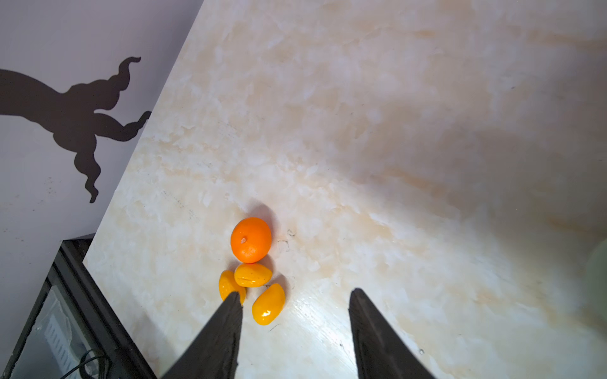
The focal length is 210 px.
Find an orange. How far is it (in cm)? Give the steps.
Pixel: (251, 234)
Edge pixels: (230, 240), (271, 240)
Apparent size = 271 - 230 = 41 px
Actual size ~ 4.2 cm
Distance = focal length * actual size / apparent size = 210 * 4.2 / 41 = 21.5 cm
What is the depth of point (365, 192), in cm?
20.5
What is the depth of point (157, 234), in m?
0.297
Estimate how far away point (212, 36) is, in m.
0.305
